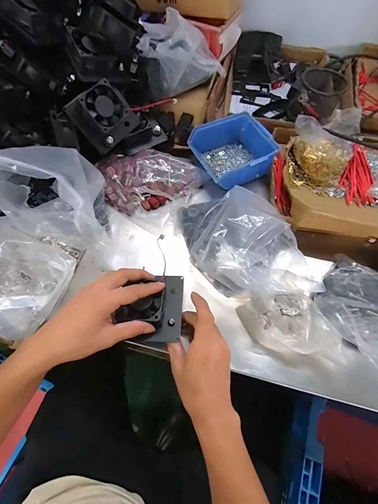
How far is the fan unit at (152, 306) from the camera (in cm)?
34.9
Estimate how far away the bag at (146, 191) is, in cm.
47.4
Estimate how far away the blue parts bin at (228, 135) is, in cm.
49.2
